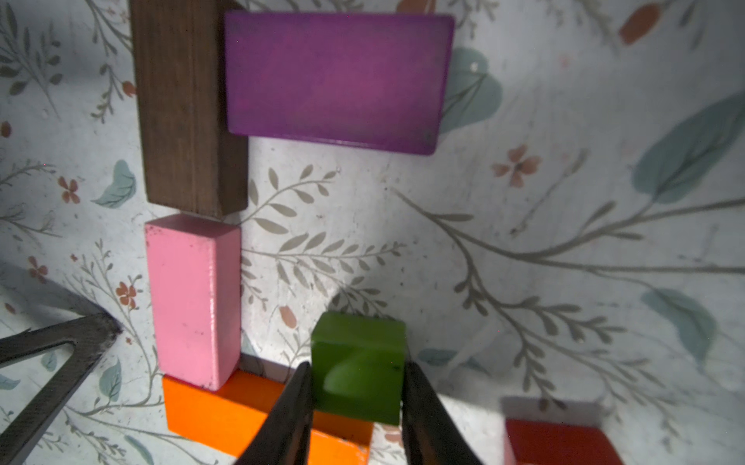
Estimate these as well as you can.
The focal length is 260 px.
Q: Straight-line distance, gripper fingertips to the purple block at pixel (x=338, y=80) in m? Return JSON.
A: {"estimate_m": 0.090}
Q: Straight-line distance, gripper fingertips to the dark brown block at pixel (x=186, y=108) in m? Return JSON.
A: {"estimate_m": 0.100}
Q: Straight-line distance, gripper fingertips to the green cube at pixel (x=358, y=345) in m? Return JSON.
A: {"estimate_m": 0.022}
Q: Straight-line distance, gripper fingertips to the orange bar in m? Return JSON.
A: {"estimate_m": 0.059}
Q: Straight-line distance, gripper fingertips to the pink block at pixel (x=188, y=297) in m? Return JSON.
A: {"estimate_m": 0.068}
